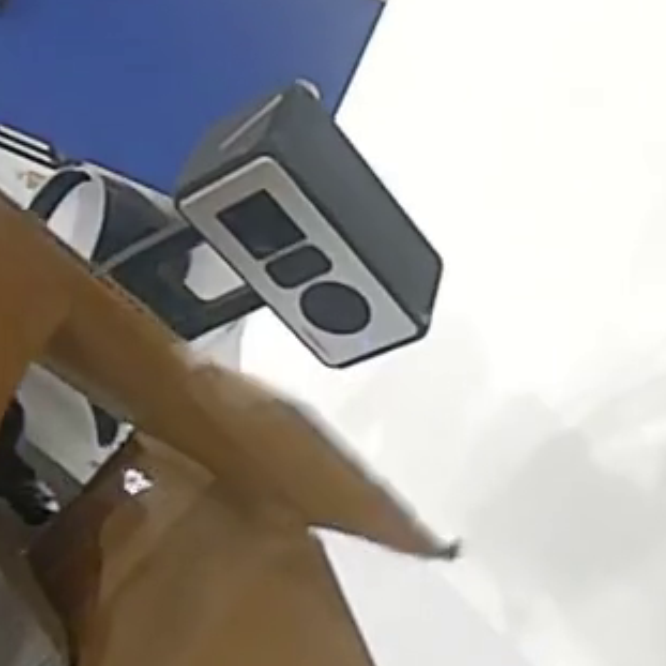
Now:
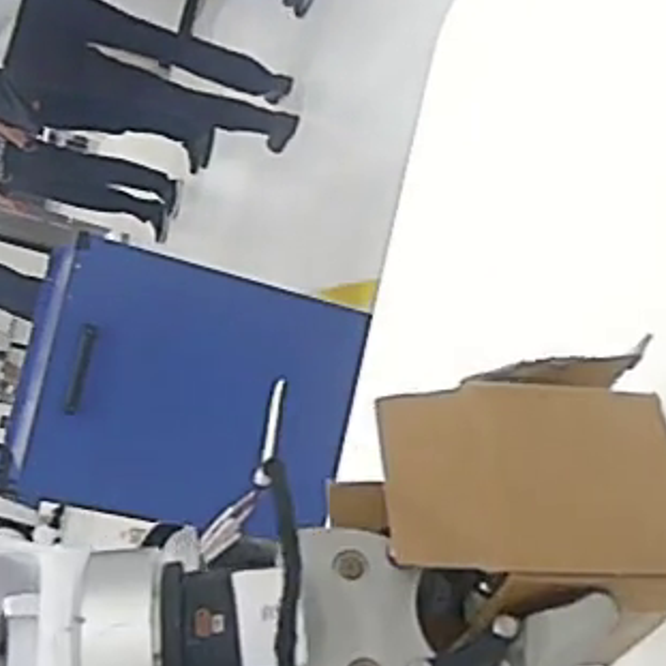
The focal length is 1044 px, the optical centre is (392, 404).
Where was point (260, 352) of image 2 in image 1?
[237, 1]
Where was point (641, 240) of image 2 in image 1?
out of view
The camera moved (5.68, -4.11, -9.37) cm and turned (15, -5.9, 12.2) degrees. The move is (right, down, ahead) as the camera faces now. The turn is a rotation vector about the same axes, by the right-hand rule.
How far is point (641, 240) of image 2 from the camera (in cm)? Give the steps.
Same point in image 1: out of view, so can't triangulate
Estimated depth ≈ 53.8 cm
